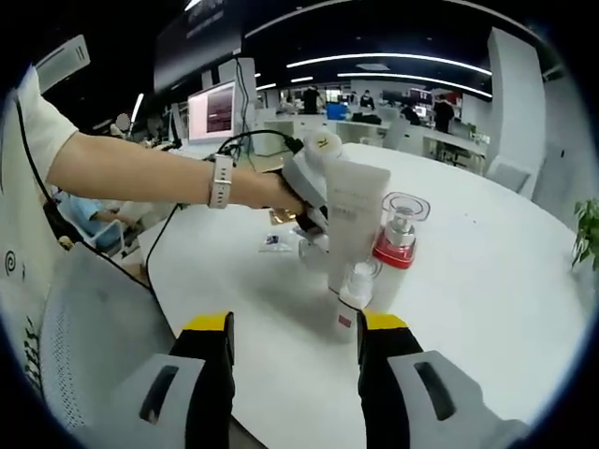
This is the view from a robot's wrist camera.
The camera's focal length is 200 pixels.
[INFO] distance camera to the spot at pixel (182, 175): 7.4 inches.
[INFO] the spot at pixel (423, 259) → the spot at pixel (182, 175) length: 15.4 inches.
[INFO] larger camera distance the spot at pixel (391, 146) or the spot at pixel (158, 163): The spot at pixel (391, 146).
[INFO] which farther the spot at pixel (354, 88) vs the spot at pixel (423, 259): The spot at pixel (354, 88).
